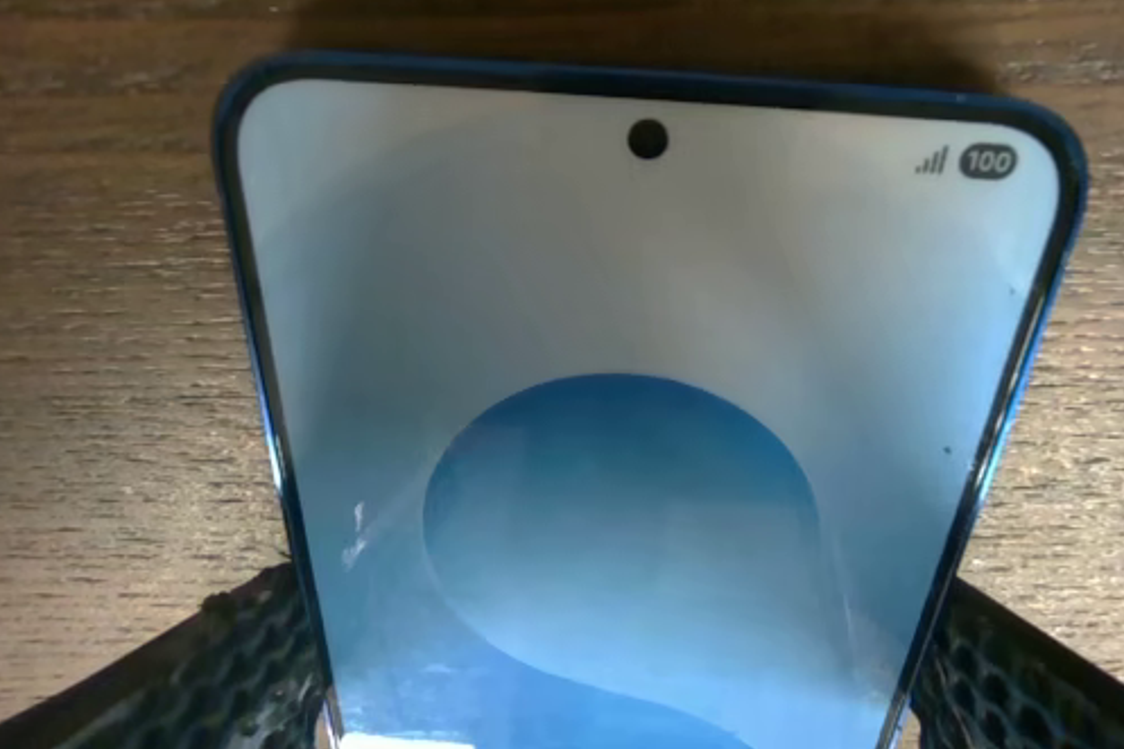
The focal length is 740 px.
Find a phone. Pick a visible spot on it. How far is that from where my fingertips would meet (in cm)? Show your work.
Where the fingertips would meet: at (624, 607), depth ≈ 9.5 cm
Phone: at (647, 299), depth ≈ 5.6 cm
Ahead = object depth - fingertip depth = 5.6 - 9.5 = -3.9 cm
Right of the fingertips ≈ 0.2 cm
Down from the fingertips ≈ -3.7 cm
Total distance = √(ahead² + right² + down²) = √((-3.9)² + 0.2² + (-3.7)²) = 5.4 cm
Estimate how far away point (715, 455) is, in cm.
6.3
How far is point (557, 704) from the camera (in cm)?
8.4
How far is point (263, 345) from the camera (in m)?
0.060
